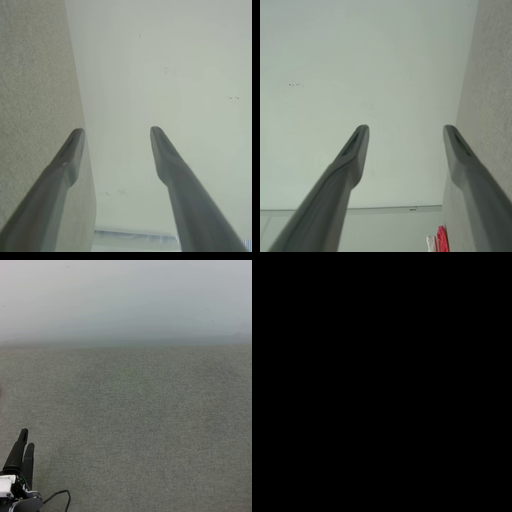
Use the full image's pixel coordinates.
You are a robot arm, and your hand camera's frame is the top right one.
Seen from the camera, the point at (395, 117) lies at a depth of 702 mm.
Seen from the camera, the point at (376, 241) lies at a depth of 975 mm.
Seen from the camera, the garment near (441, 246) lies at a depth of 584 mm.
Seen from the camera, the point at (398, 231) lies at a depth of 992 mm.
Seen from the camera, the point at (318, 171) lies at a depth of 927 mm.
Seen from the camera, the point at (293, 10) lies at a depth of 517 mm.
